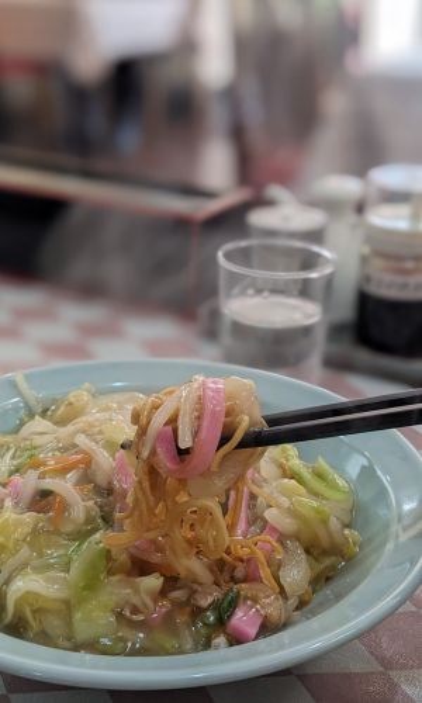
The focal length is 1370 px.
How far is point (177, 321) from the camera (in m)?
0.989
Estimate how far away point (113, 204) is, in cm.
100.7
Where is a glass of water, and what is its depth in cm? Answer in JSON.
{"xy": [275, 304], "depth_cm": 84.9}
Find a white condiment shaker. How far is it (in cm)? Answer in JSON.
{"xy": [342, 238], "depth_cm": 95.4}
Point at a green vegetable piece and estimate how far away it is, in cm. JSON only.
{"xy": [90, 592], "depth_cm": 57.1}
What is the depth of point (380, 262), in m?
0.908
